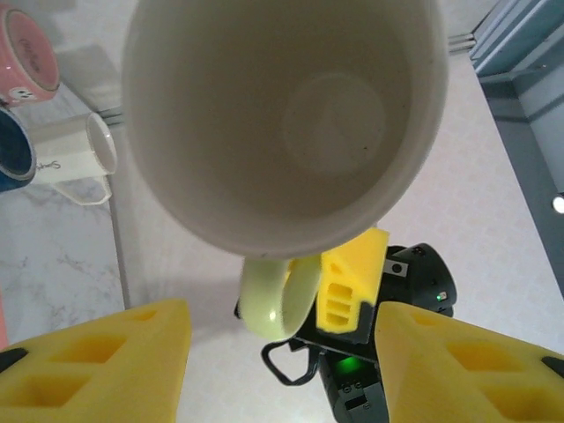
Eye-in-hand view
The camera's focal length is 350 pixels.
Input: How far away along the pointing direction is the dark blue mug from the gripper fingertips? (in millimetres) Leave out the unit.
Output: 231
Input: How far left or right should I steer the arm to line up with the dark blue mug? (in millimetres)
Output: 251 to the left
